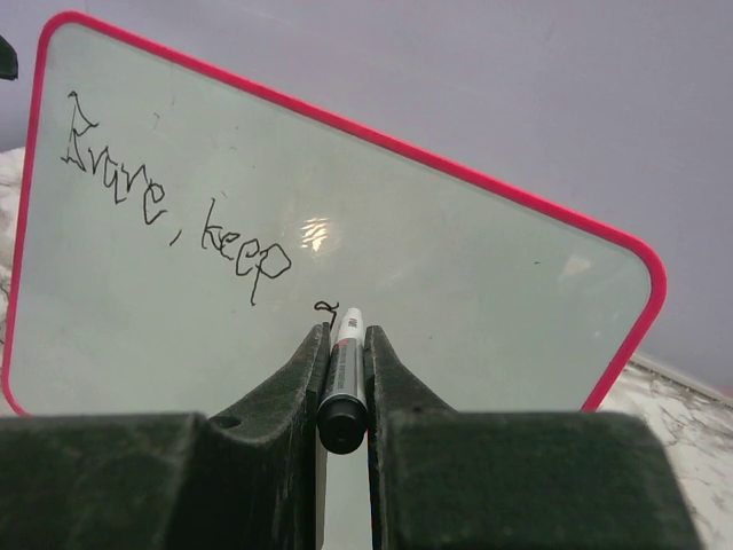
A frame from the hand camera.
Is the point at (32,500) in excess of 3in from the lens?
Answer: no
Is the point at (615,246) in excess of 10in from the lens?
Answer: no
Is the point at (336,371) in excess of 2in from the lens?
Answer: yes
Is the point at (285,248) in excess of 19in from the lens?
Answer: no
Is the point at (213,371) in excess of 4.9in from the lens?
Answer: yes
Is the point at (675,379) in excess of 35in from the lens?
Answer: no
